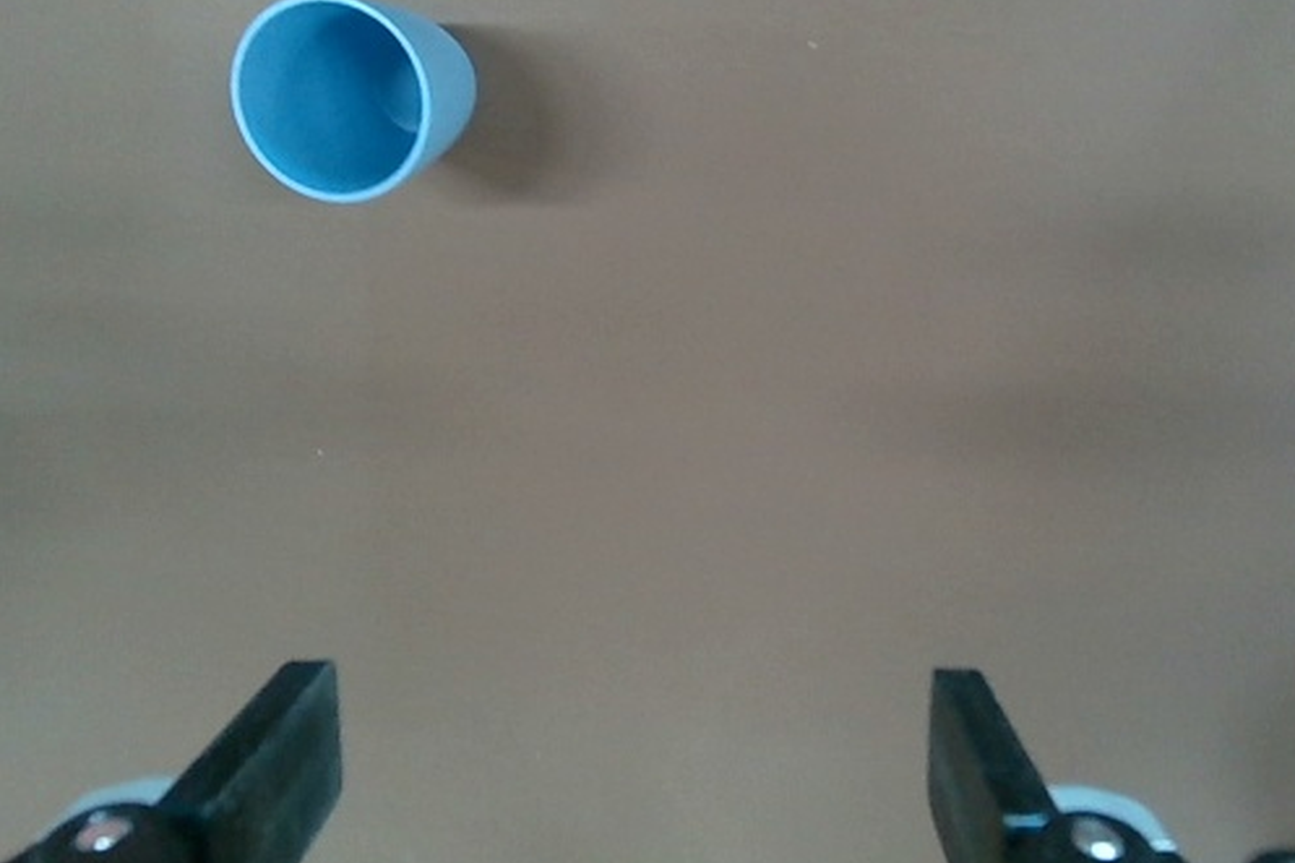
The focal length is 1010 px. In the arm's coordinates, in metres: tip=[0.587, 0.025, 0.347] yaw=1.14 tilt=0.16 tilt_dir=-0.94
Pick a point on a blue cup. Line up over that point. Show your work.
Blue cup: at (353, 92)
Where the gripper would land: (736, 264)
Error right in the picture ≈ -0.175 m
Error up in the picture ≈ 0.087 m
Picture right, in the arm's axes = (cos(yaw), sin(yaw)) = (cos(1.14), sin(1.14)) = (0.418, 0.909)
Picture up, in the arm's axes = (-sin(yaw), cos(yaw)) = (-0.909, 0.418)
Move = error right × picture right + error up × picture up = -0.175 × (0.418, 0.909) + 0.087 × (-0.909, 0.418) = (-0.152, -0.123) m
New position = tip + move = (0.587, 0.025) + (-0.152, -0.123) = (0.435, -0.098) m
Length of the move = √((-0.152)² + (-0.123)²) = 0.196 m
Lined up before moving (within 0.02 m)? 0.196 ≥ 0.02, so no
